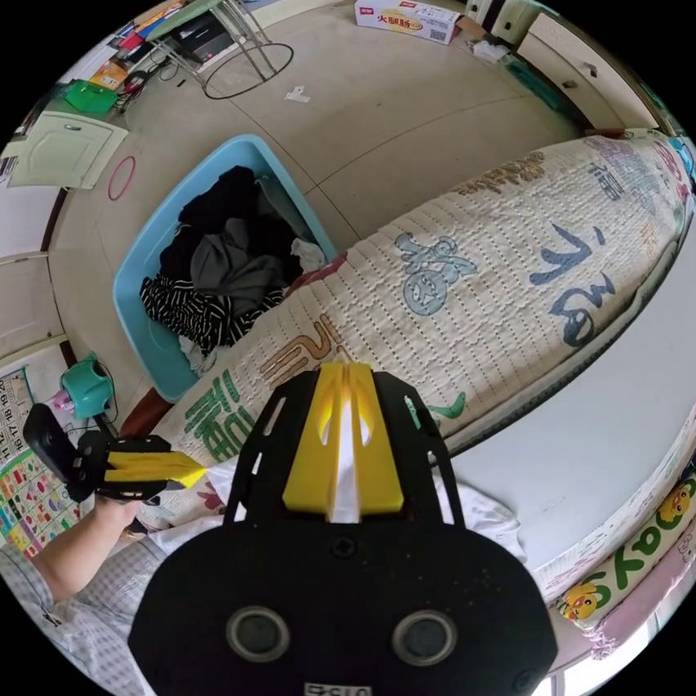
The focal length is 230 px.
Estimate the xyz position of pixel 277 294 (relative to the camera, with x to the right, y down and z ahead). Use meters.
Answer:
(-0.151, -0.117, 0.481)

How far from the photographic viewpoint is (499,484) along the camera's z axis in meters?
0.167

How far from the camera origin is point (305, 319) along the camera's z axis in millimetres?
193

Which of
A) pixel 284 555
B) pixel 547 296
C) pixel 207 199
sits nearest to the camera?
pixel 284 555

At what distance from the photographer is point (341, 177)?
1.727ft

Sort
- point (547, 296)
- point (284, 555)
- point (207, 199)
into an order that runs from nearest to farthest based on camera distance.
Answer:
point (284, 555), point (547, 296), point (207, 199)

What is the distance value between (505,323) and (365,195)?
51.5 cm

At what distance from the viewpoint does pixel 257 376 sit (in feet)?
0.654

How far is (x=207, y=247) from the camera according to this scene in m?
0.423

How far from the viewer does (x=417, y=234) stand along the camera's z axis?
0.172 m

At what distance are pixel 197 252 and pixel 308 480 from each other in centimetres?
54.4

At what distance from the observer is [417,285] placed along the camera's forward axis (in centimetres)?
17.2

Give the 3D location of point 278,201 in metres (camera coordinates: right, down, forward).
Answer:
(-0.140, -0.304, 0.417)

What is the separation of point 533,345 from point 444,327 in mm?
84

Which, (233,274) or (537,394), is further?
(233,274)

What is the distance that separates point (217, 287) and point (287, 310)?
0.340 meters

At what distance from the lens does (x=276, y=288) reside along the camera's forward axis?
1.596 feet

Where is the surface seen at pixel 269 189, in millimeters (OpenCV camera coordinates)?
(-163, -336, 411)

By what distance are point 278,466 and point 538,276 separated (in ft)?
0.732

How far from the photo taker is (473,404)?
177mm

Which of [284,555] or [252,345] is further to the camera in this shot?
[252,345]

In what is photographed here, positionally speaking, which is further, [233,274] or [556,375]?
[233,274]

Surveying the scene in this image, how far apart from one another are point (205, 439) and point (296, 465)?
0.218 meters
